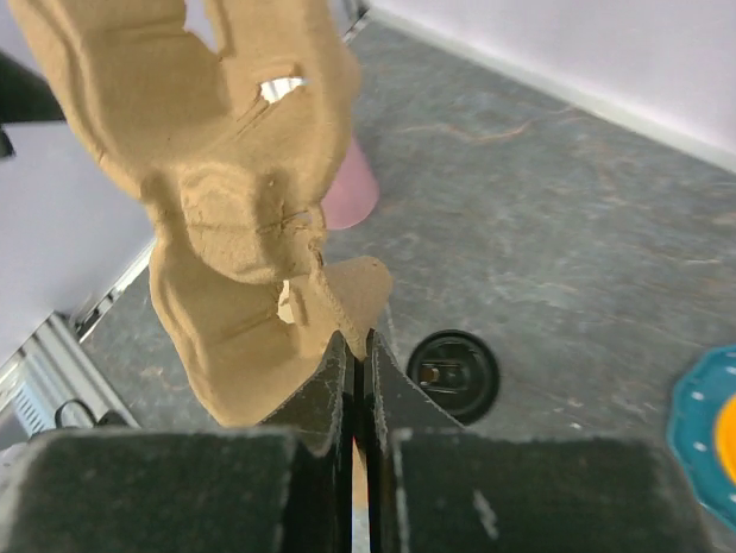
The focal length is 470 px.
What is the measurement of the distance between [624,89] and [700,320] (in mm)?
303

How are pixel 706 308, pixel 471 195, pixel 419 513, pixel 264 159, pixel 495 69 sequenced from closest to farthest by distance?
pixel 419 513, pixel 264 159, pixel 706 308, pixel 471 195, pixel 495 69

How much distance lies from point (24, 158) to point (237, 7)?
1.944ft

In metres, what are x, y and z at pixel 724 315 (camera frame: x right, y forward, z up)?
(0.379, 0.489, -0.042)

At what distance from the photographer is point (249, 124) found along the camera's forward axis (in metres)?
0.138

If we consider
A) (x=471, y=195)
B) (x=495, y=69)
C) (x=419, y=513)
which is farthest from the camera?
(x=495, y=69)

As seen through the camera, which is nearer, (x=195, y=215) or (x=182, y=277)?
(x=195, y=215)

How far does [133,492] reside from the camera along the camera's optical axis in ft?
0.102

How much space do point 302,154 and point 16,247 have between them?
0.690m

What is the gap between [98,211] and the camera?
0.688 m

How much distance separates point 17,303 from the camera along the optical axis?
2.226 feet

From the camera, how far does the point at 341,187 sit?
57.2cm

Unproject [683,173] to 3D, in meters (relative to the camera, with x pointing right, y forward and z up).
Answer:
(0.380, 0.555, 0.125)

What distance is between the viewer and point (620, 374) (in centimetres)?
49.6

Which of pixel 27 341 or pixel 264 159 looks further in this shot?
pixel 27 341

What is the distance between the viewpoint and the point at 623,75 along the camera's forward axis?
0.575m

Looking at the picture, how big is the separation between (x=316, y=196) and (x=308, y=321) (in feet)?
0.268

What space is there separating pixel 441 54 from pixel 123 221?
56.4cm

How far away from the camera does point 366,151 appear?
2.257 feet

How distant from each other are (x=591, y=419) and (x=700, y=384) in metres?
0.110

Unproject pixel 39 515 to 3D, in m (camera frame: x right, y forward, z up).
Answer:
(-0.021, 0.030, -0.016)

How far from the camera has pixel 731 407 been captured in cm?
40.2

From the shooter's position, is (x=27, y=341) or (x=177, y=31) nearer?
(x=177, y=31)
